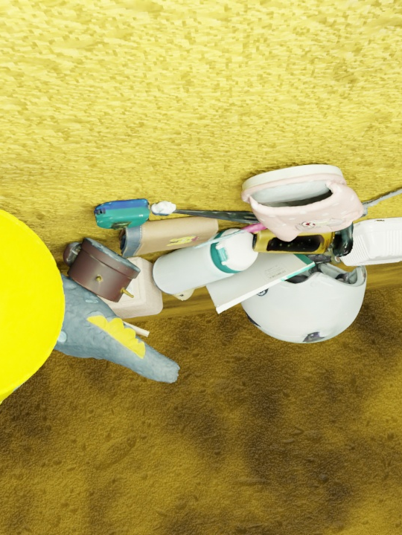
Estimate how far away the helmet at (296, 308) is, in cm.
129.6
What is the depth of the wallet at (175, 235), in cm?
85.1
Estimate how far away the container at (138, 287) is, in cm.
112.7
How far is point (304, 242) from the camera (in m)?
0.92
